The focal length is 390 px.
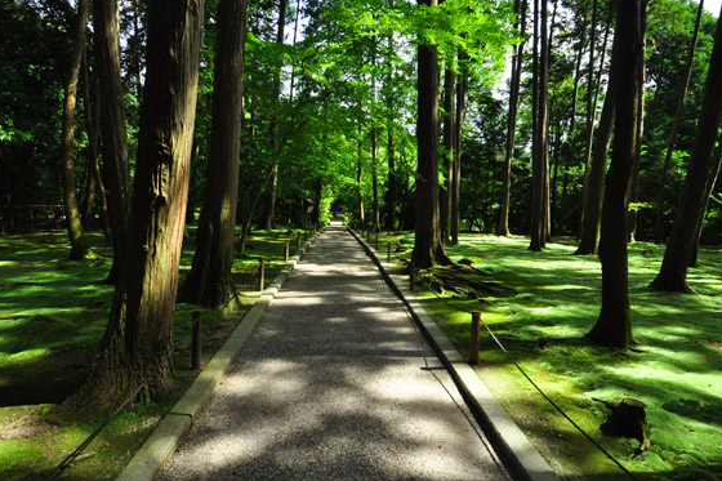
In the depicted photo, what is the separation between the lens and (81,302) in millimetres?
7598

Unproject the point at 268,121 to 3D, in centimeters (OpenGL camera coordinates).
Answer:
(-375, 475, -1545)

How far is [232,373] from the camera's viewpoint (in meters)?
5.04

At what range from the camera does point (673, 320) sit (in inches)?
320

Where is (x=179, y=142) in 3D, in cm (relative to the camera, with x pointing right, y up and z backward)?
(-186, 100, -387)

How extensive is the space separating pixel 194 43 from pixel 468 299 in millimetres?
7654

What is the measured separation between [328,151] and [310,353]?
12235 mm

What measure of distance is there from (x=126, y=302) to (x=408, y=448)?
10.1 ft

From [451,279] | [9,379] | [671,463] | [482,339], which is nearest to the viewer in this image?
[671,463]

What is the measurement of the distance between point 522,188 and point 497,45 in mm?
30209

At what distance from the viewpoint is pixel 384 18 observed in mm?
10253

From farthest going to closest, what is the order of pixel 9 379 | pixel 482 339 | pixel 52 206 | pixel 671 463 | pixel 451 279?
pixel 52 206 → pixel 451 279 → pixel 482 339 → pixel 9 379 → pixel 671 463

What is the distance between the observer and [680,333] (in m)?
7.27

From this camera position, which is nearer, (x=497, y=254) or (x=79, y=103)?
(x=497, y=254)

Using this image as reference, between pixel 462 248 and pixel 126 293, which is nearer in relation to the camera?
pixel 126 293

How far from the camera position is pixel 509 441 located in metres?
3.63

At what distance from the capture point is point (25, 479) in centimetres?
274

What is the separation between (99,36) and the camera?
7000mm

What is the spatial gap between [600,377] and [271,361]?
424cm

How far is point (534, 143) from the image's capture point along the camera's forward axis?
22.3 meters

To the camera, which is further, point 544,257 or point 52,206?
point 52,206

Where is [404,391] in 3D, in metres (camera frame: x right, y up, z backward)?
(0.49, -1.78, -4.77)

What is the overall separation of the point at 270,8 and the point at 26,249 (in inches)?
647
